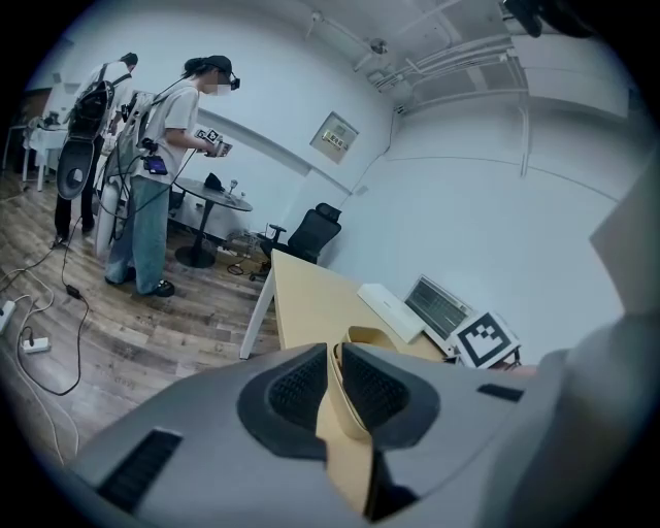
The camera sees the spot at pixel (239,291) at a depth of 136 centimetres.
Between the spot at pixel (276,285) and the spot at pixel (420,225), the one closer to the camera is the spot at pixel (276,285).
The spot at pixel (276,285) and the spot at pixel (227,186) sit about 184 centimetres from each other.
The camera sees the spot at pixel (452,281) at a depth of 88 centimetres.
